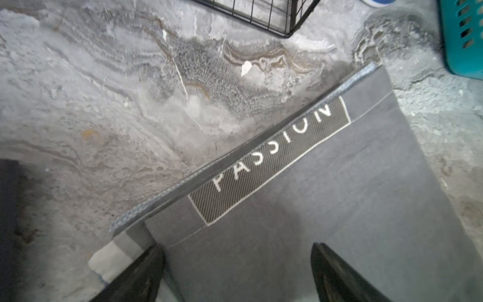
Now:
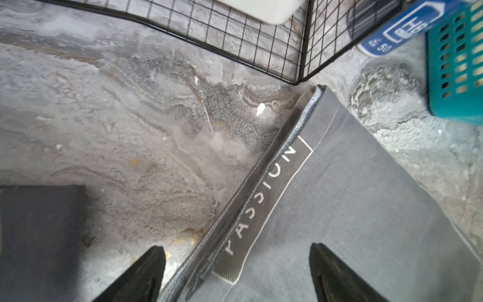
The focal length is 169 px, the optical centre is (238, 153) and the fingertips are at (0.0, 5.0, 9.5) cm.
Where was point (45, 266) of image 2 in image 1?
out of view
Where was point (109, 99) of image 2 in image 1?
[53, 57]
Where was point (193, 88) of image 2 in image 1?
[161, 43]
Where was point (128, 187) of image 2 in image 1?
[81, 164]
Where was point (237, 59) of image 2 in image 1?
[213, 5]
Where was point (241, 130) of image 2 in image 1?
[224, 93]
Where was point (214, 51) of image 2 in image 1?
[185, 0]
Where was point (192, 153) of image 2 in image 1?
[162, 121]
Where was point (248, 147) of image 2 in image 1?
[232, 113]
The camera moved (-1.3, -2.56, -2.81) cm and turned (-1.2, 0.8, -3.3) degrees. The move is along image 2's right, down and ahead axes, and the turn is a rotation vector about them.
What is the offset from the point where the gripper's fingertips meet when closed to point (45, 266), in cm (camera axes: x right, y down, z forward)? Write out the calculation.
Same point in image 1: out of view, so can't triangulate
Depth by eye ≈ 10.3 cm
Right of the camera ≈ -11.8 cm
Down from the camera ≈ 6.5 cm
Offset = (right, down, depth) - fingertips = (-11.8, 6.5, 10.3) - (0.0, 5.0, 9.5) = (-11.8, 1.5, 0.8) cm
Would closing now pinch that exact spot? no
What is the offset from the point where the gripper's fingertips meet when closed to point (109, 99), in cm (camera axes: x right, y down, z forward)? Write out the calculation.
Same point in image 1: (53, 57)
Lens distortion: small
Without the rotation = (53, 57) rotated by (1.2, -0.8, 3.3) degrees = (51, 40)
Shift in y = 40 - 99 = -59 px
Pixels from centre = 40 - 153 = -113 px
Depth = (focal length · move down - pixels from centre · move ahead) / shift = (169 · (-2.56) - (-113) · (-2.81)) / (-59) = (-432.64 - 317.53) / (-59) = -750.17 / (-59) = 12.7 cm
Right of the camera ≈ -9.7 cm
Down from the camera ≈ -3.8 cm
Offset = (right, down, depth) - fingertips = (-9.7, -3.8, 12.7) - (0.0, 5.0, 9.5) = (-9.7, -8.8, 3.2) cm
Would closing now pinch that exact spot? no
